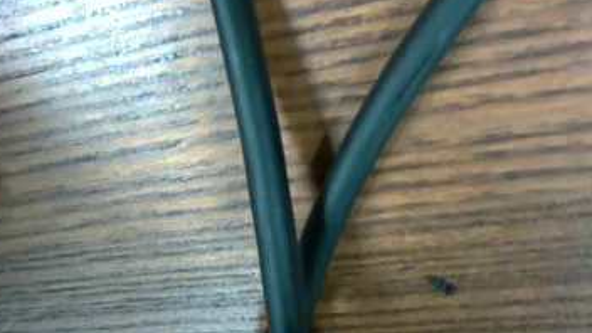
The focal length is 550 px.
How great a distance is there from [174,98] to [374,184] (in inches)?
1.31

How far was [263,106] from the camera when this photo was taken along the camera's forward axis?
7.6cm

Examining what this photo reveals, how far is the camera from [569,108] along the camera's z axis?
0.237 ft

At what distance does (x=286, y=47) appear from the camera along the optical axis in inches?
3.05

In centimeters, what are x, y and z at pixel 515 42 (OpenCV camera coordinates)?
(2.9, -1.6, 7.1)

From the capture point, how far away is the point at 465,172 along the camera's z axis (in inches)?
3.09

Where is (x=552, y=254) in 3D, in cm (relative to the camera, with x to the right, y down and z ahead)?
(3.8, 1.3, 8.0)

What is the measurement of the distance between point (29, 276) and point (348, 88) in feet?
0.234

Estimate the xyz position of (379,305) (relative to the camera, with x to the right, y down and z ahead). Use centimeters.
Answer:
(1.4, 2.3, 8.9)

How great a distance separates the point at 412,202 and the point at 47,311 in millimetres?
74

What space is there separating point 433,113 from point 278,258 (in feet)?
0.099

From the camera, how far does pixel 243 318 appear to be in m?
0.096

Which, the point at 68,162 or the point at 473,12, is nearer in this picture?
the point at 473,12

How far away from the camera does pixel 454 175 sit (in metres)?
0.079

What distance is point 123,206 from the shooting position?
3.66 inches

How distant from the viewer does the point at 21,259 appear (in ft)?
0.336

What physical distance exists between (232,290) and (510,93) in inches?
2.15

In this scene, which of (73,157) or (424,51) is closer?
(424,51)

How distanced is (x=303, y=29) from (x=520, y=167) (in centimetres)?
3.6

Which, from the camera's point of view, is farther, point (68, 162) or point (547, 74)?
point (68, 162)

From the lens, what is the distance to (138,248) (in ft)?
0.313
